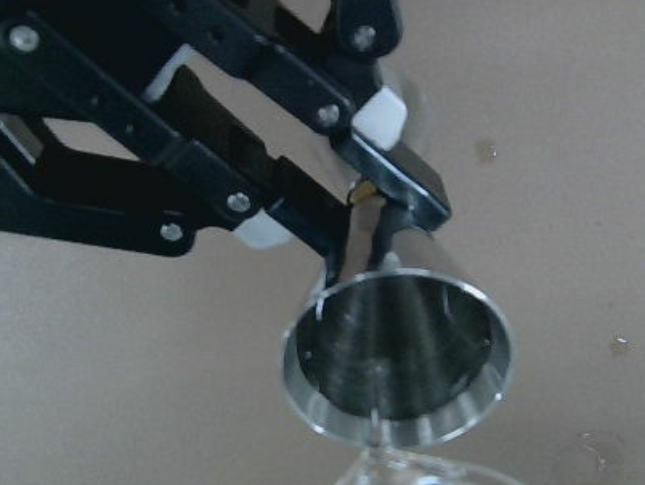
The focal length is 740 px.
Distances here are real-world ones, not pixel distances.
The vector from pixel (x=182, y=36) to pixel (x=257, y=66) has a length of 16 millimetres.
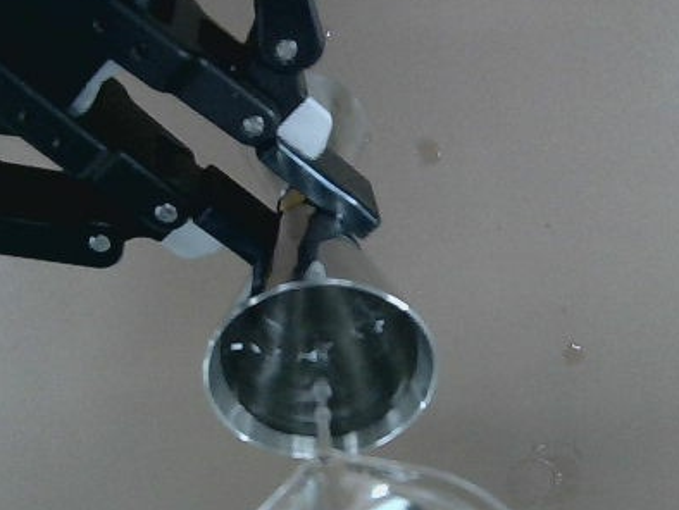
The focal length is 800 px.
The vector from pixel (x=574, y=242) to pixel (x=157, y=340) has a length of 232 millimetres.
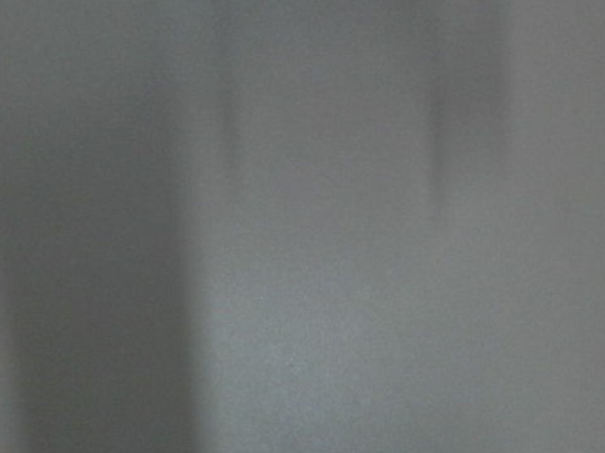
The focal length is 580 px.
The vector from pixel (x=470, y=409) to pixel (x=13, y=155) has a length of 267 millimetres.
